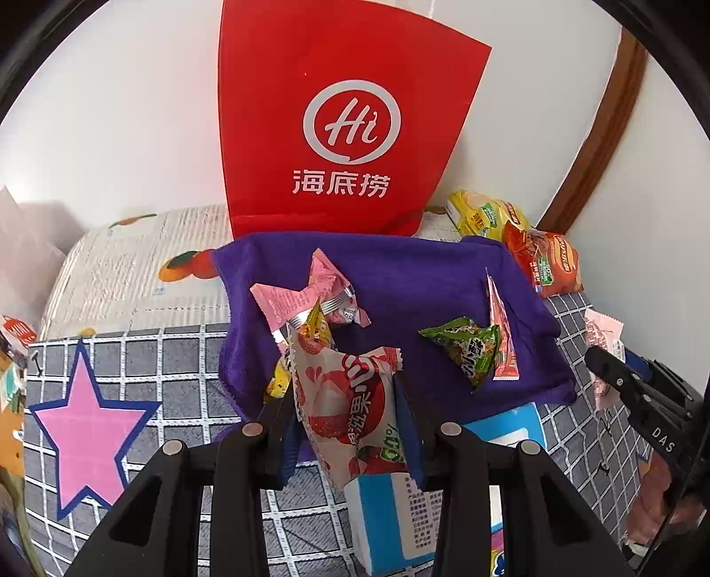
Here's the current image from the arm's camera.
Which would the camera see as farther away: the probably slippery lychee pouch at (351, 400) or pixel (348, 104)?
pixel (348, 104)

